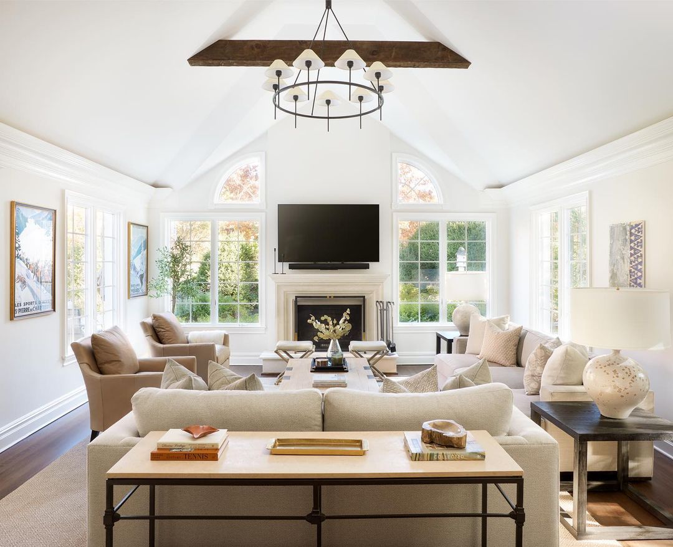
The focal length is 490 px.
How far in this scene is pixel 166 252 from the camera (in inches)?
277

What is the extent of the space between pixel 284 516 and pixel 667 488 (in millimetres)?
2651

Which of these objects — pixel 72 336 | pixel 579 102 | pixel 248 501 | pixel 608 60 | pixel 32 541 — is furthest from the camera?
pixel 72 336

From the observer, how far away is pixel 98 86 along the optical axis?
4.16 metres

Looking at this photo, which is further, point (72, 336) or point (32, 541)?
point (72, 336)

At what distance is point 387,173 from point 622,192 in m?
3.47

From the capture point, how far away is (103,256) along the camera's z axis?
19.4 feet

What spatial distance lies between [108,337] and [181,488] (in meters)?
2.24

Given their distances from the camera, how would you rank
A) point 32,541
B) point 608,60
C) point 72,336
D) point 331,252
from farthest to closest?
1. point 331,252
2. point 72,336
3. point 608,60
4. point 32,541

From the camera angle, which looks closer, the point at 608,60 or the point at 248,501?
the point at 248,501

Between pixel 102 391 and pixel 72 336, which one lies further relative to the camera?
pixel 72 336

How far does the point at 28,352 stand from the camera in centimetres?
429

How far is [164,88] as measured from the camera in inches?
188

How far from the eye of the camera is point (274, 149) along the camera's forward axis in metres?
7.20

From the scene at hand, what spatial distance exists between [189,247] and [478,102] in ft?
14.4

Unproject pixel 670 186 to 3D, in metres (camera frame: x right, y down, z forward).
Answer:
(2.55, -0.66, 3.75)

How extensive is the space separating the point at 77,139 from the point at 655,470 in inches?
219

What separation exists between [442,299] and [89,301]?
475 centimetres

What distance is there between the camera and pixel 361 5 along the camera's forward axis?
15.3 feet

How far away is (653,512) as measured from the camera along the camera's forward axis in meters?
2.83

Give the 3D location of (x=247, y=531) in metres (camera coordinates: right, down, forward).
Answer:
(-0.39, 1.12, 2.13)

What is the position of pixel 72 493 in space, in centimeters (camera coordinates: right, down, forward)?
(-168, 140, 312)

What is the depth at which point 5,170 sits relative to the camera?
3.99 m
